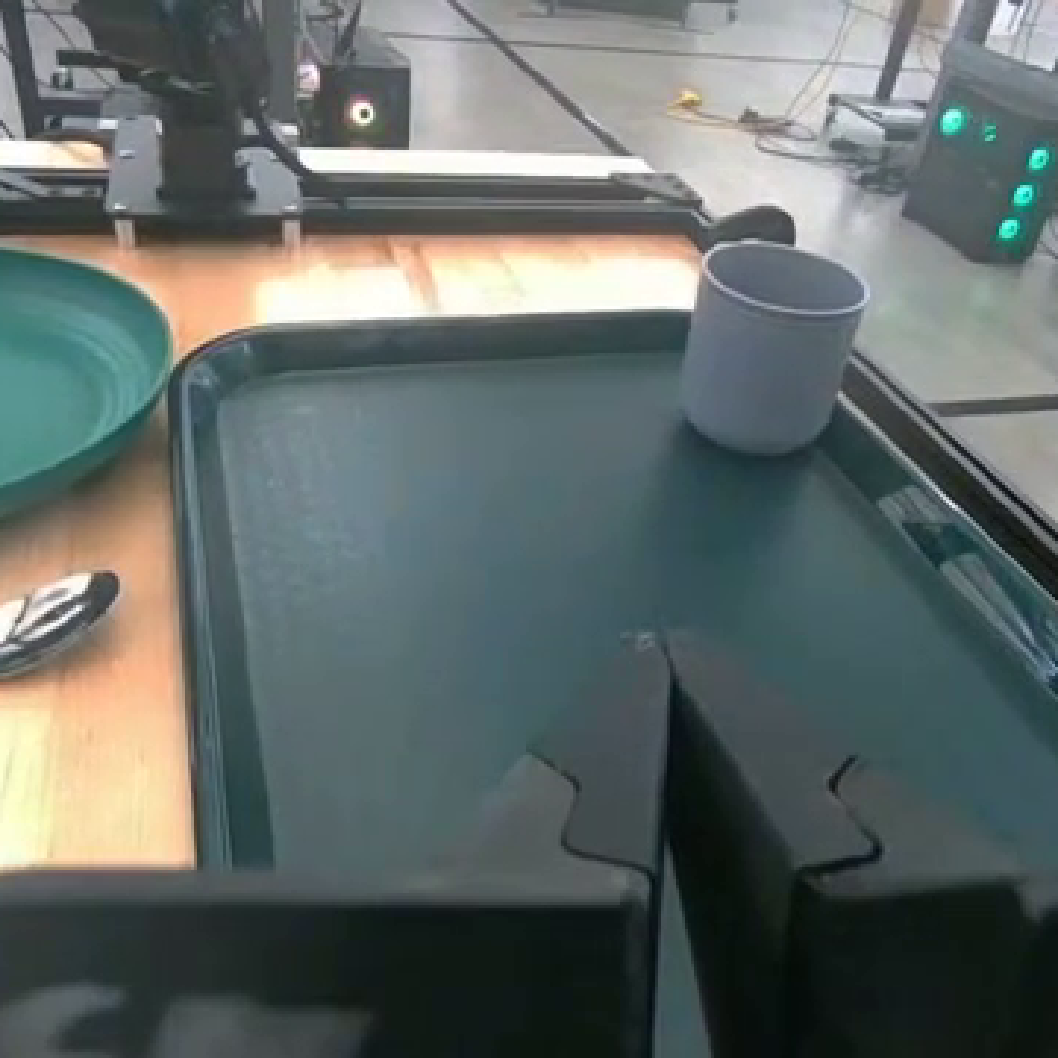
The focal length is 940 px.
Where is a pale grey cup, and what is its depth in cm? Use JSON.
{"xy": [780, 321], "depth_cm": 46.6}
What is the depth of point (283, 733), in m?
0.330
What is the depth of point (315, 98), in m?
2.708
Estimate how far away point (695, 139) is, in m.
3.958
